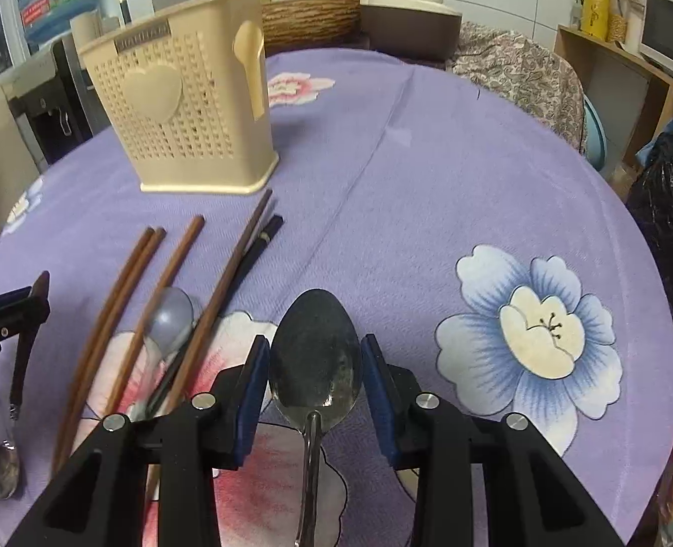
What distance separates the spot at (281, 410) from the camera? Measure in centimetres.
11.1 cm

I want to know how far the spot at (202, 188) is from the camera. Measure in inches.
9.2 in

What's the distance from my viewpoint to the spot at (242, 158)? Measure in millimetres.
210 mm

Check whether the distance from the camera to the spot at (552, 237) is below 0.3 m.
yes

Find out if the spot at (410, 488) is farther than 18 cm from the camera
no

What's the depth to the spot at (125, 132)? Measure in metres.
0.196 m

